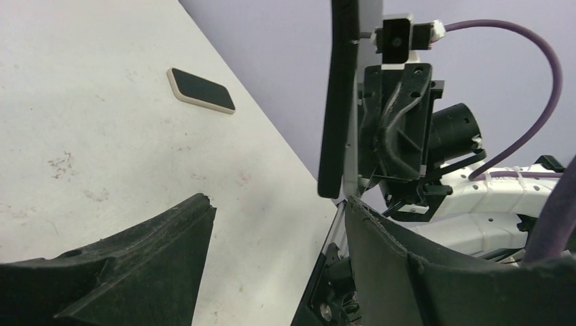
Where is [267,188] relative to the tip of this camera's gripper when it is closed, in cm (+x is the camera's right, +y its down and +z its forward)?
(-3.2, 2.7, 44.7)

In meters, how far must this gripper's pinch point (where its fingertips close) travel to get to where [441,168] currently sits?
0.262

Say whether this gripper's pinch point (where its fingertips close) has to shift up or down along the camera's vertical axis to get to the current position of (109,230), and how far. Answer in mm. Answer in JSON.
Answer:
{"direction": "down", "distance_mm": 53}

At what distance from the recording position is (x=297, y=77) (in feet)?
2.534

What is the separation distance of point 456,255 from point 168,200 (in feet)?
1.251

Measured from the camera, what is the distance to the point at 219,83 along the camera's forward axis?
682 millimetres

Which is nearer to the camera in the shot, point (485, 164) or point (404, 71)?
point (404, 71)

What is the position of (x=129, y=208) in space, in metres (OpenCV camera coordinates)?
(-0.188, 0.050, 0.349)

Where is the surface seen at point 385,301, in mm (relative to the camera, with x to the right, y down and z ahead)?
(29, 39, 84)

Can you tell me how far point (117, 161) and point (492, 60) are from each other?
750 mm

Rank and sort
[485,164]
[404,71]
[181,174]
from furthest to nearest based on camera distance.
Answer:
[181,174]
[485,164]
[404,71]

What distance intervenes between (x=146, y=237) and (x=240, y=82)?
2.370 ft

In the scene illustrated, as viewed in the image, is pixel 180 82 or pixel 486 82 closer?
pixel 180 82

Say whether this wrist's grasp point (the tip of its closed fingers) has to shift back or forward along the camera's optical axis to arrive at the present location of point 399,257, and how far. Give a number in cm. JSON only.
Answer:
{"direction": "back", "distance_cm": 7.5}

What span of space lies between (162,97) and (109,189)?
0.216m

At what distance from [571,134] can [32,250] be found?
92.8 cm

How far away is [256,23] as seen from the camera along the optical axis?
76.7 centimetres

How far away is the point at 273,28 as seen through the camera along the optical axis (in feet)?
2.482

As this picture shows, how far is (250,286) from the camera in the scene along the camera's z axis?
1.388 ft

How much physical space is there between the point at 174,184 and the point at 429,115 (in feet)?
1.105

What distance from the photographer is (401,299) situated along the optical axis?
0.072 m

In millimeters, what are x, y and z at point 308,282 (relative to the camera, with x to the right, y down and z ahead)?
(40, 209, 530)

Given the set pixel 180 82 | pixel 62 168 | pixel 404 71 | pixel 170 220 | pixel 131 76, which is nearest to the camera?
pixel 170 220

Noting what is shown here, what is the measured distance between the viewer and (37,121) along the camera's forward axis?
0.322m

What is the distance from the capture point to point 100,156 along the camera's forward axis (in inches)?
14.03

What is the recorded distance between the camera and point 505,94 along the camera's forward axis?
25.47 inches

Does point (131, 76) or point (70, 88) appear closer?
point (70, 88)
